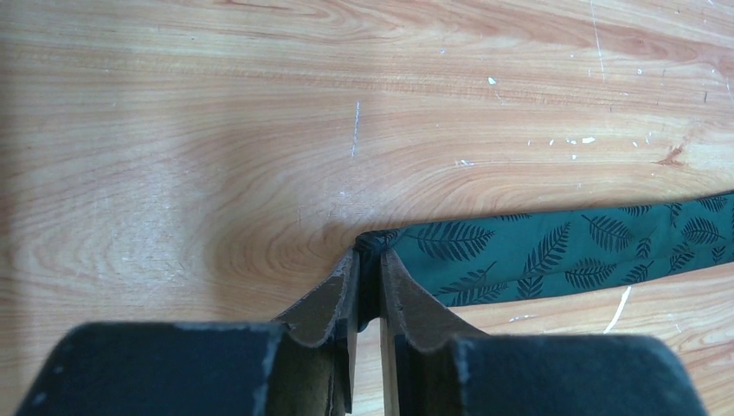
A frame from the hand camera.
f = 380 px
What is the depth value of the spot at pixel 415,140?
approx. 6.4 inches
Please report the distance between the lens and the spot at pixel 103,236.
approx. 4.8 inches
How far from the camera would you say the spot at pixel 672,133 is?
approx. 8.9 inches
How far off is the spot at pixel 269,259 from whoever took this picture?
approx. 5.7 inches
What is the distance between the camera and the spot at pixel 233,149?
approx. 5.3 inches
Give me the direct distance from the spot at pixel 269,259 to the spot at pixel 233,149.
approx. 1.7 inches
